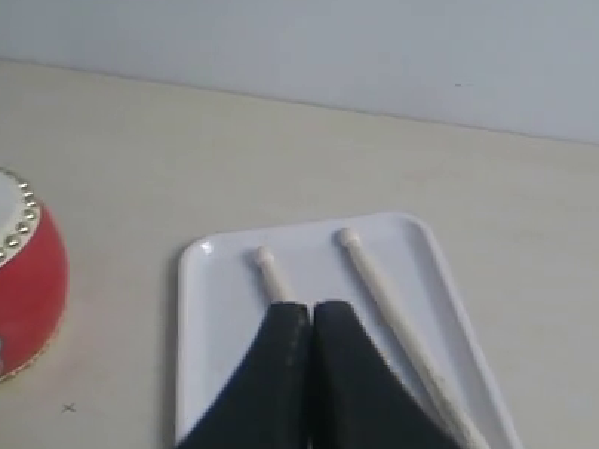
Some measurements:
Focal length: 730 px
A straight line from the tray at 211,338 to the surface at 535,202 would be 285 mm long.
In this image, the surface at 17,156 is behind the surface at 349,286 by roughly 141 mm.
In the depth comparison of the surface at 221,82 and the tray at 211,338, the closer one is the tray at 211,338.
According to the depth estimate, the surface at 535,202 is 598 mm from the camera.
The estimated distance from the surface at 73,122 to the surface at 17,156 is 67 mm.
